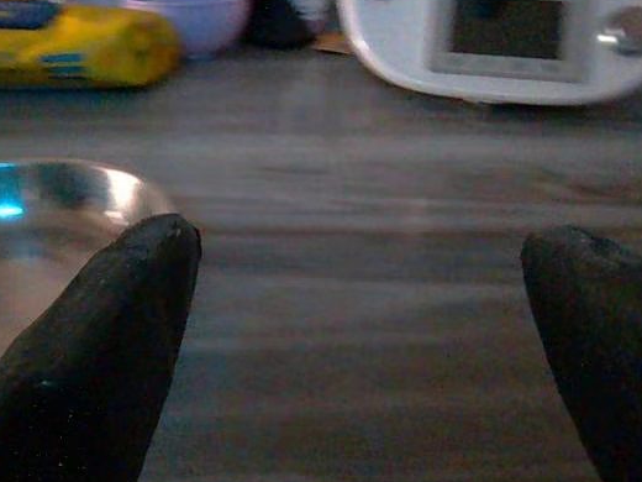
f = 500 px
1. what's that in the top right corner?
a white device with a dark screen
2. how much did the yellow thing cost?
can't tell that from the photo
3. Depth reading at the white appliance at (501, 9)? Reply in plain English.
39.5cm from the camera.
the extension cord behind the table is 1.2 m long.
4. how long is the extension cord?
1.2 m
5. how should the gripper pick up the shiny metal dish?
grip it gently by the rim and keep it level so nothing inside spills.
6. Estimate the camera's range to pixel (67, 62). Reply in plain English.
38.1cm from the camera.
7. I need to know: is pixel (141, 115) nearer the camera than pixel (364, 261) is? True or false?
False
8. I need to know: is pixel (91, 236) over 35cm from the camera? True or false?
False
